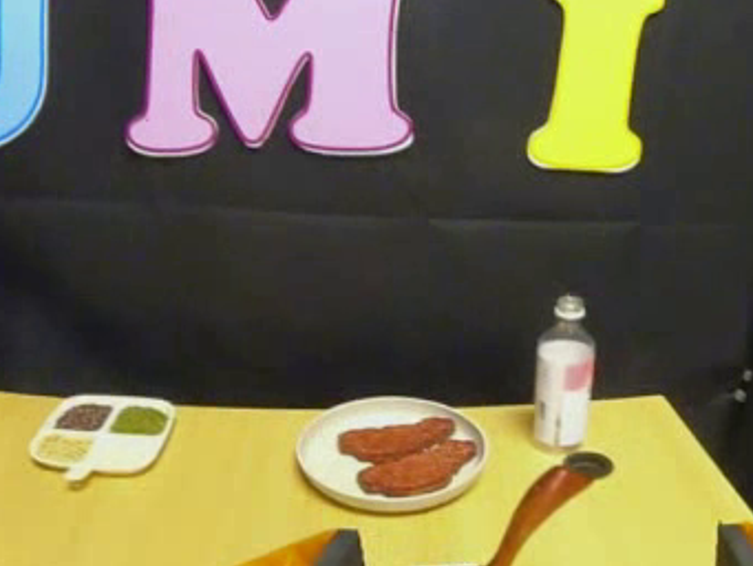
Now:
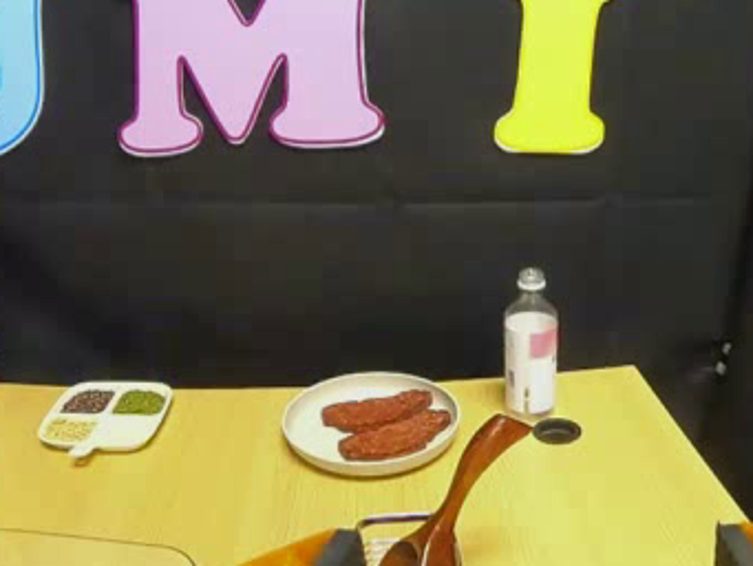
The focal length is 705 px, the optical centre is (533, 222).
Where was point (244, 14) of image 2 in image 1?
[268, 7]
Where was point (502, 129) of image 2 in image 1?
[535, 143]
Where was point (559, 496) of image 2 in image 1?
[594, 531]
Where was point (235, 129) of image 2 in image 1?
[252, 130]
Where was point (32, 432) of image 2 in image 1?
[23, 448]
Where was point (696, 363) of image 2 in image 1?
[718, 390]
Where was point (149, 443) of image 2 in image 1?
[150, 466]
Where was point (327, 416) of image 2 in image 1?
[344, 444]
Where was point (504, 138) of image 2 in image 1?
[537, 152]
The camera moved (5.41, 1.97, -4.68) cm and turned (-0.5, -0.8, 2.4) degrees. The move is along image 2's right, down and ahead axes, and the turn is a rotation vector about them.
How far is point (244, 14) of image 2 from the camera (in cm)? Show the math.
Same point in image 1: (268, 7)
Lens distortion: too large to triangulate
Depth by eye ~ 82.2 cm
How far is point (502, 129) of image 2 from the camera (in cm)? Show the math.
Same point in image 1: (535, 143)
Lens distortion: too large to triangulate
Depth by eye ~ 94.7 cm
